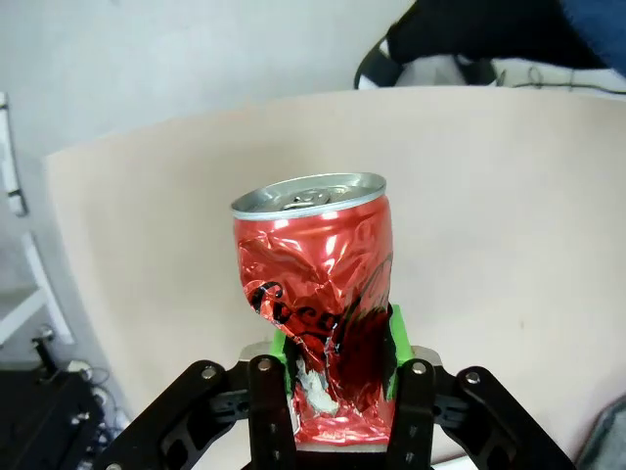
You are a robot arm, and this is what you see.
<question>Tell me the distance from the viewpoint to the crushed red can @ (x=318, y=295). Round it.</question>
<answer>About 11 centimetres.</answer>
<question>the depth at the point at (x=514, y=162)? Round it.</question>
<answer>Maybe 20 centimetres.</answer>
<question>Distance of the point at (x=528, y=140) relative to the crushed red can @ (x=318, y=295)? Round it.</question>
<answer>18 centimetres</answer>
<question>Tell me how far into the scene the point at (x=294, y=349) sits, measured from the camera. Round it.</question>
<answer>I'd say 12 centimetres.</answer>
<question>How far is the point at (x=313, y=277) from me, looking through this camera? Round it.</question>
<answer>Estimated at 11 centimetres.</answer>
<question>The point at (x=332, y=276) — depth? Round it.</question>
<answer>11 centimetres, roughly.</answer>
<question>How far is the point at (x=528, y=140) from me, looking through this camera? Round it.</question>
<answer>Approximately 19 centimetres.</answer>
